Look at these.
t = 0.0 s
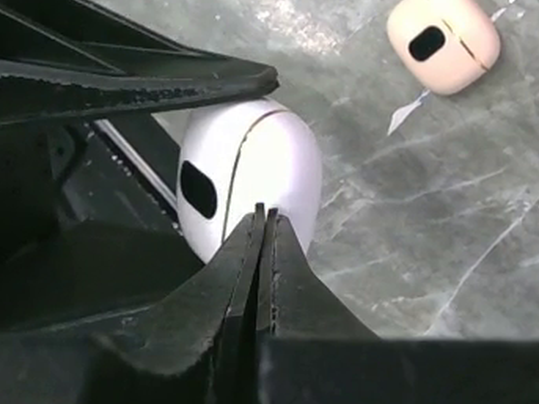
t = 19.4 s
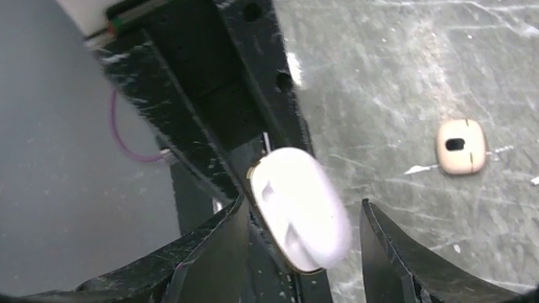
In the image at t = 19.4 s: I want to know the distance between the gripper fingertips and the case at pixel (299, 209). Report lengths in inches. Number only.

0.9

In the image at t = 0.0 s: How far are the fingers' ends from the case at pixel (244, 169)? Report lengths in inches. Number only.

0.6

